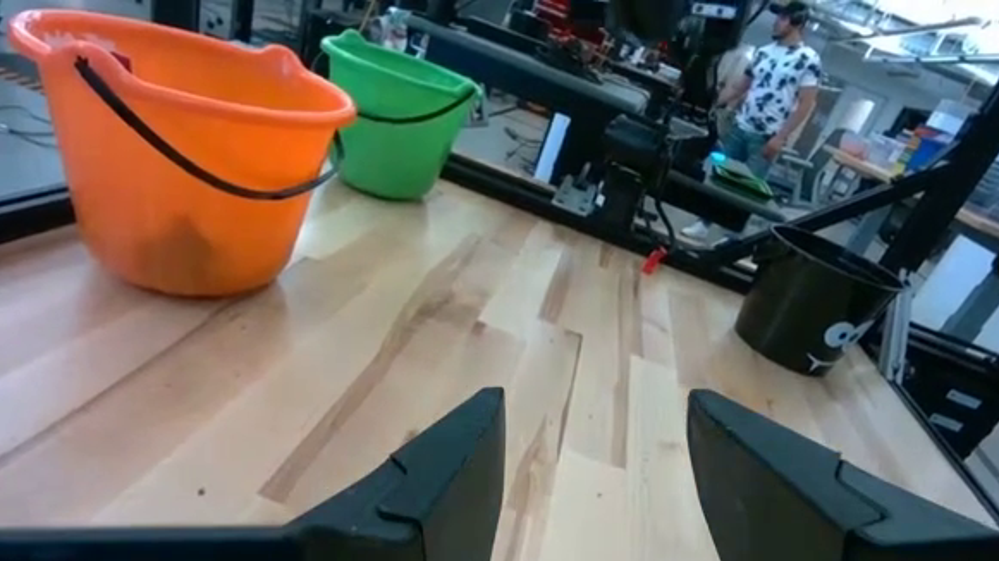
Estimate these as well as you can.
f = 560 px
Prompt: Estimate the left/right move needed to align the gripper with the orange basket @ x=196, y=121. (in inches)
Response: 7.1 left

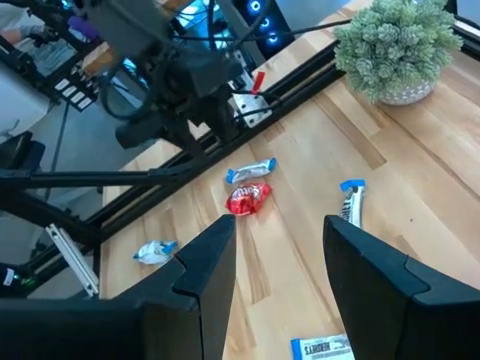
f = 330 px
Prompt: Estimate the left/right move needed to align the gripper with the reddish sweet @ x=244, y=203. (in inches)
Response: 1.2 left

